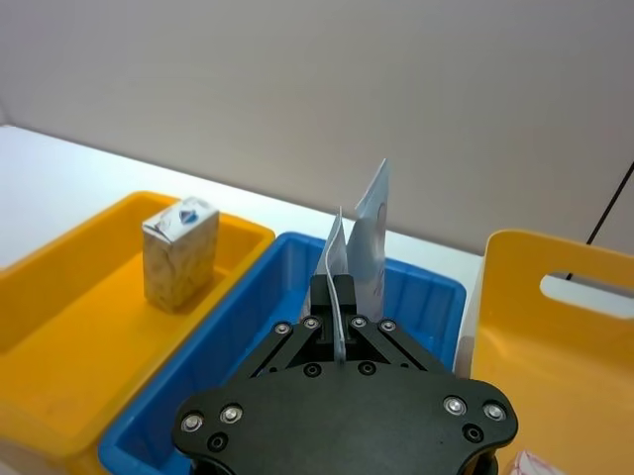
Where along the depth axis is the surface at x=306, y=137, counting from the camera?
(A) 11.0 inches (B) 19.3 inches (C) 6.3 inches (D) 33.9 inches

(B)

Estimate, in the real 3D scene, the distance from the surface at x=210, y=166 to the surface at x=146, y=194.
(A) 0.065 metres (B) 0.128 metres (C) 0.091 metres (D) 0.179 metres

(D)

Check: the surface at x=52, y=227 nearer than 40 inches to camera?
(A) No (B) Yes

(B)

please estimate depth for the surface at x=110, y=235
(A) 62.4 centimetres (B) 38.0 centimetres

(B)

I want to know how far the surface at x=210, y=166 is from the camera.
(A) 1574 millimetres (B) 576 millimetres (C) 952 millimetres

(B)

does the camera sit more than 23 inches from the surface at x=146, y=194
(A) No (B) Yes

(A)

